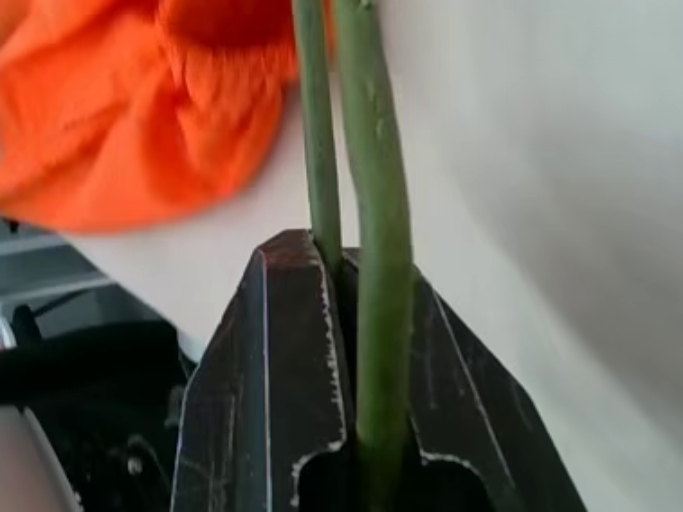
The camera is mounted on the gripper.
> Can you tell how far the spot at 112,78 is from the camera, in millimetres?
It's about 227 millimetres away.
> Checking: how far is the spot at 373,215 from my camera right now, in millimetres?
It's about 63 millimetres away.
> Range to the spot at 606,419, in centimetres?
About 13.1 centimetres from the camera.
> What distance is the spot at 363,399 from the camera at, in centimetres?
That's 6.3 centimetres.
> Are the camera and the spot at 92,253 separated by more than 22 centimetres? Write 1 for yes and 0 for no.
1
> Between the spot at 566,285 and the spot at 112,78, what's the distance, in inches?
~6.4 inches
